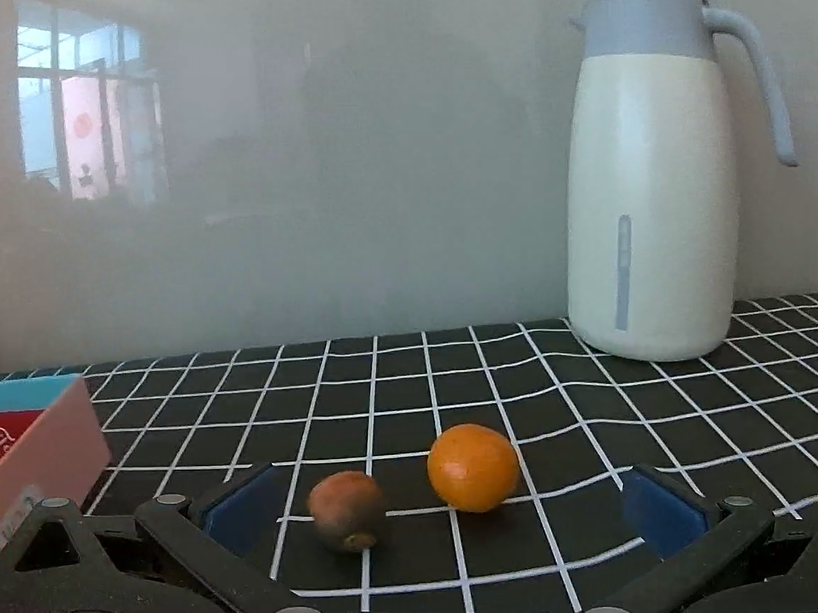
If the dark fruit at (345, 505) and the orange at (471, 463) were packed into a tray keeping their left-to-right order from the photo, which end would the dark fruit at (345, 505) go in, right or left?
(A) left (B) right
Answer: (A)
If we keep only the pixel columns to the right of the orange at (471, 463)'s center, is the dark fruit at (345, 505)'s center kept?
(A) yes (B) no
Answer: (B)
